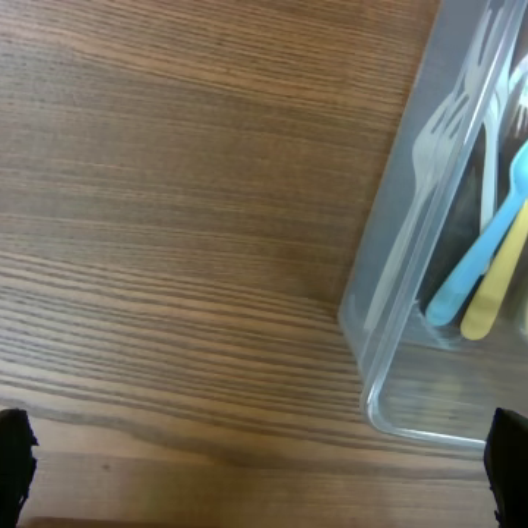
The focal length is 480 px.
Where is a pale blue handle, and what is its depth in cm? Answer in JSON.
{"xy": [452, 295], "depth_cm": 33.4}
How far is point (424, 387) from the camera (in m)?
0.363
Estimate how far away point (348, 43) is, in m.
0.280
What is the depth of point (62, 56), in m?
0.267
